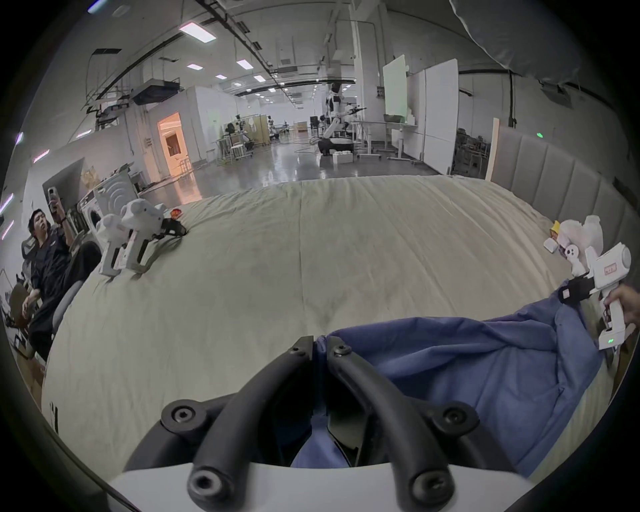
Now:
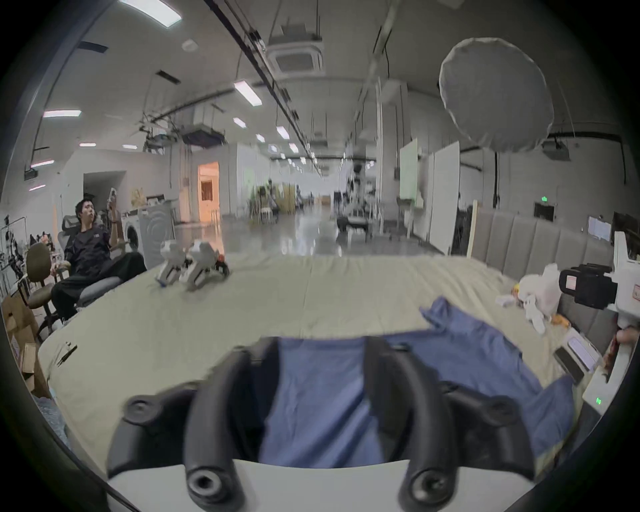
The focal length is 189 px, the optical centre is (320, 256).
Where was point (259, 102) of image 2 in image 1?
[212, 38]
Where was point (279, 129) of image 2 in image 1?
[240, 62]
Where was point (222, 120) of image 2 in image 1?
[175, 69]
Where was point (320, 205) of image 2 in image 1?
[297, 133]
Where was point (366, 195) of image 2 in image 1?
[347, 116]
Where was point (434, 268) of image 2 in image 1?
[463, 191]
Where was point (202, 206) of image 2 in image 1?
[171, 161]
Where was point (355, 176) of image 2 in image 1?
[334, 96]
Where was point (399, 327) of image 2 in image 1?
[468, 294]
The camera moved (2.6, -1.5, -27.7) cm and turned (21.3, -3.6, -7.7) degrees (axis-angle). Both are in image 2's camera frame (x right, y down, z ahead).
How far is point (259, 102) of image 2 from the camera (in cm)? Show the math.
In image 1: (212, 38)
Lens distortion: too large to triangulate
Depth ~ 360.1 cm
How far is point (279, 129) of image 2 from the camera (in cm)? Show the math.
In image 1: (240, 62)
Lens distortion: too large to triangulate
Depth ~ 591.2 cm
